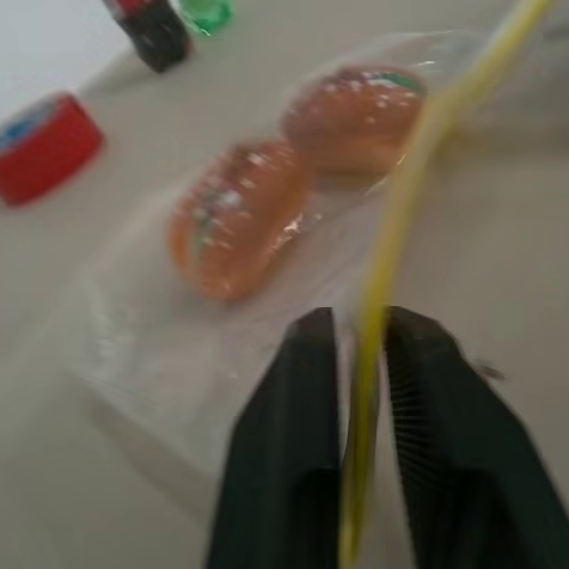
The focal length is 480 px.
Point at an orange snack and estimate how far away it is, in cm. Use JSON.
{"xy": [232, 225], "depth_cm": 18.9}
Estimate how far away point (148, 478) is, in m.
0.15
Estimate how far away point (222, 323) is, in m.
0.19
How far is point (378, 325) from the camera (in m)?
0.09
